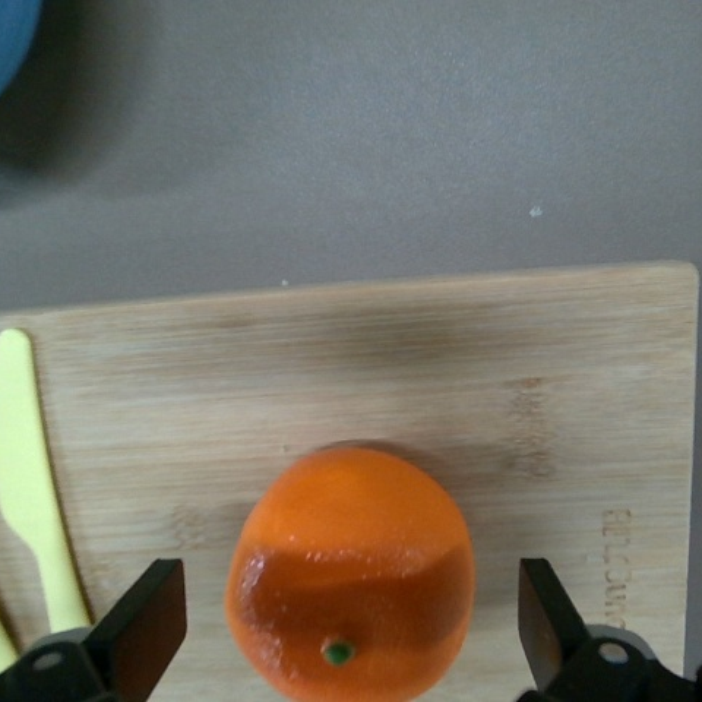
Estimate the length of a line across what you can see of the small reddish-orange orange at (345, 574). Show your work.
Real span ≈ 7.1 cm
Endpoints: (230, 574), (474, 574)
Span in the image = 474 - 230 = 244 px
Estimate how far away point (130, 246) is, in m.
0.20
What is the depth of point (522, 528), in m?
0.20
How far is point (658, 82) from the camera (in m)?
0.18
